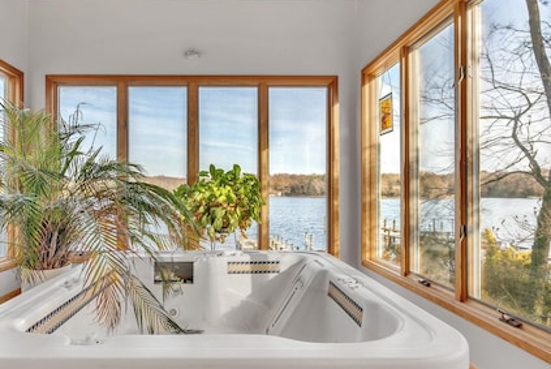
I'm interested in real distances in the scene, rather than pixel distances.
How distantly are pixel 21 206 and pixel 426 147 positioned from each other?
243 cm

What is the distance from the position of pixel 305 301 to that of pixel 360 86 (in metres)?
2.35

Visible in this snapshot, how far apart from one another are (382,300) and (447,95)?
1.59 metres

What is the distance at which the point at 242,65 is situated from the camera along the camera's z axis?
156 inches

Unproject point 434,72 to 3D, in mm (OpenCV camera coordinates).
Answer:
(997, -712, 2806)

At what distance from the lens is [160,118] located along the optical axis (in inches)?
156

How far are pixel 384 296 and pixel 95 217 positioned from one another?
112 centimetres

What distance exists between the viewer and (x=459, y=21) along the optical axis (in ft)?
7.91

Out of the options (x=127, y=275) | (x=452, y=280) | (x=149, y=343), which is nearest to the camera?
(x=149, y=343)

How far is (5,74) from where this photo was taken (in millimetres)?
3461

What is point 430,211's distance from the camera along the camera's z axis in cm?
283

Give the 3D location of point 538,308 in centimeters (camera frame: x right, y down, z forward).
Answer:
(109, 52, 188)

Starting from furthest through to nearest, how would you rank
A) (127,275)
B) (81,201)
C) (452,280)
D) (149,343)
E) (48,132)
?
(452,280)
(48,132)
(81,201)
(127,275)
(149,343)

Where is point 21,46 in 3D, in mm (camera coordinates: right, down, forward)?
(-2321, -1262, 3601)

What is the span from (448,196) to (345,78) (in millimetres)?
1885

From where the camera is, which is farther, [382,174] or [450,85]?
[382,174]

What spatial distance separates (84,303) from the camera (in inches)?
65.4

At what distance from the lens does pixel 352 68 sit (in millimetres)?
4096

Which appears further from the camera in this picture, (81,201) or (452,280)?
(452,280)

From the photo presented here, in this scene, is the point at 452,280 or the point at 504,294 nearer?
the point at 504,294

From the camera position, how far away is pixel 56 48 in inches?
147

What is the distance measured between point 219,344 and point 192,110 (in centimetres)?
321

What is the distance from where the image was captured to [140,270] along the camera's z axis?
2.51 meters
